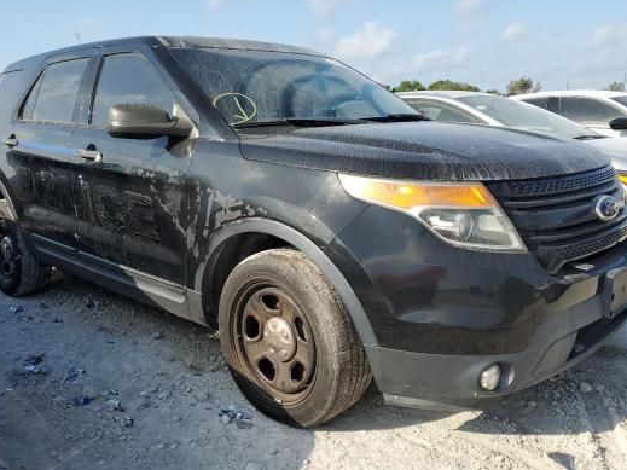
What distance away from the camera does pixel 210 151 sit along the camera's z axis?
107 inches

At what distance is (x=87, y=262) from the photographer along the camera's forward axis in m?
3.57

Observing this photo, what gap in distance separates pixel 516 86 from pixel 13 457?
122ft

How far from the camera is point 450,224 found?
214 centimetres

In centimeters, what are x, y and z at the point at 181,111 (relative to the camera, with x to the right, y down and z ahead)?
(-65, -61, 287)

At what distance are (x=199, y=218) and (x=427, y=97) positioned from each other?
3.85 meters

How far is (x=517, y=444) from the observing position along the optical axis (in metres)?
2.54

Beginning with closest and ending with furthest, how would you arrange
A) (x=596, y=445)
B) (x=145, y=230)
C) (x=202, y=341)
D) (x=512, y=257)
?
1. (x=512, y=257)
2. (x=596, y=445)
3. (x=145, y=230)
4. (x=202, y=341)

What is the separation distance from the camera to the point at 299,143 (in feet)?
8.28

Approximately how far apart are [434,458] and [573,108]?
6.28 metres

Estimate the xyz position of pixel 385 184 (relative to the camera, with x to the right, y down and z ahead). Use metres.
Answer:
(0.27, -0.19, 2.19)

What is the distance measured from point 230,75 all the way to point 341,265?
1377mm

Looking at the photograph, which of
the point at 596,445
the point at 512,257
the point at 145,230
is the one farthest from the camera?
the point at 145,230

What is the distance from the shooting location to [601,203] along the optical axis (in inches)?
98.4

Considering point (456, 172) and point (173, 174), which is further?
point (173, 174)

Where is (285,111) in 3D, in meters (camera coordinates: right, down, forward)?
(-0.14, -0.63, 3.01)

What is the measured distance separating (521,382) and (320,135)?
130 cm

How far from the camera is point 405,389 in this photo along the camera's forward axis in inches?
89.6

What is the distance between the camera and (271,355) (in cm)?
263

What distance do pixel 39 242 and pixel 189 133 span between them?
182 centimetres

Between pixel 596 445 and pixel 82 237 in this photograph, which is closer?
pixel 596 445

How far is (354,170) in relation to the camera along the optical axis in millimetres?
2250
